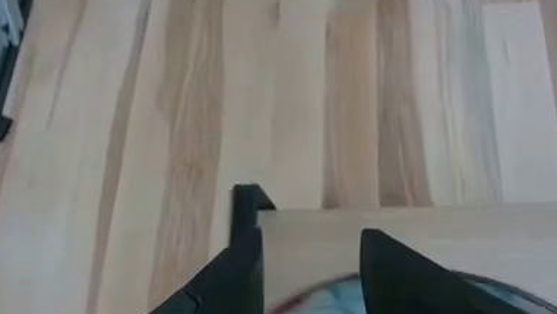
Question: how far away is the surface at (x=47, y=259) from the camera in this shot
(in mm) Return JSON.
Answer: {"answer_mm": 394}

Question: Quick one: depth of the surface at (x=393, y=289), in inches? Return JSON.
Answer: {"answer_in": 3.3}

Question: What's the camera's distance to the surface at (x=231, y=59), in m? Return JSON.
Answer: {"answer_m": 0.433}

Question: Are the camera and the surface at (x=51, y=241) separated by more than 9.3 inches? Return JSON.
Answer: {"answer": true}

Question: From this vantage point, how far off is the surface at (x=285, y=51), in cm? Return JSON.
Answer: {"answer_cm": 42.5}

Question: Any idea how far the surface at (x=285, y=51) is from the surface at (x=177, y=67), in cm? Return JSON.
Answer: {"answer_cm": 10.2}

